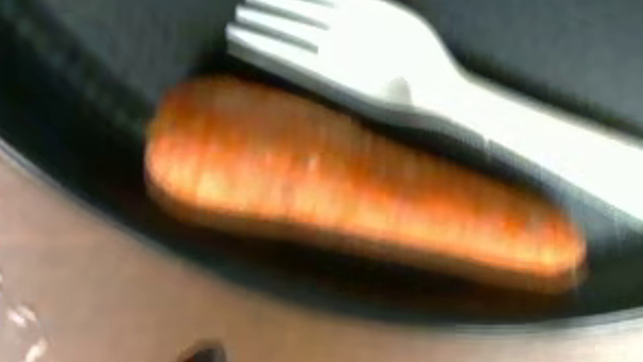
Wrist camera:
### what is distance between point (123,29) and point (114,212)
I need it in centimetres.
They're about 4.7 cm apart.

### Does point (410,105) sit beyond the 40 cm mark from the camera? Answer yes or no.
no

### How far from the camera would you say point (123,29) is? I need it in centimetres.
Roughly 18.1 cm from the viewpoint.

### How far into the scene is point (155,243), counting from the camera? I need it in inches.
About 7.8 in.

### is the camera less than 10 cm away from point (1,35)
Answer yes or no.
no

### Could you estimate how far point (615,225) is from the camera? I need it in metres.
Depth: 0.214 m.

